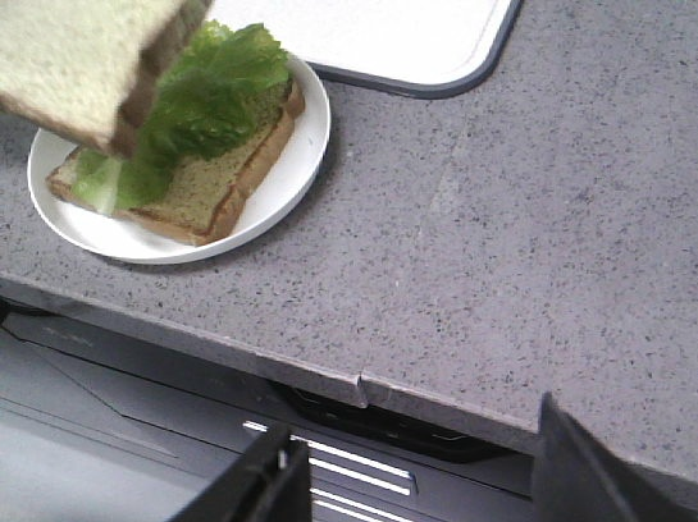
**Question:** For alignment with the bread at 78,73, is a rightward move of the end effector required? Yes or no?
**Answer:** no

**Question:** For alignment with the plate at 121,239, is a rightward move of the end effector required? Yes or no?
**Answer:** no

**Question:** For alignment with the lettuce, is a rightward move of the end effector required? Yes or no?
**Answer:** no

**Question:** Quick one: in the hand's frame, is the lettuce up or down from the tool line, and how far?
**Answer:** Offset is 0.038 m up.

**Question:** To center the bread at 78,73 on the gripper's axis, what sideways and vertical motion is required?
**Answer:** The in-plane displacement from the gripper axis to the bread at 78,73 amounts to 0.171 m left and 0.062 m up.

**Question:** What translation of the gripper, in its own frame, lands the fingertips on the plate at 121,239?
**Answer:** Move the gripper 0.169 m left, 0.029 m down and 0.254 m forward.

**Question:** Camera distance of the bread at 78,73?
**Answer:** 0.324 m, roughly.

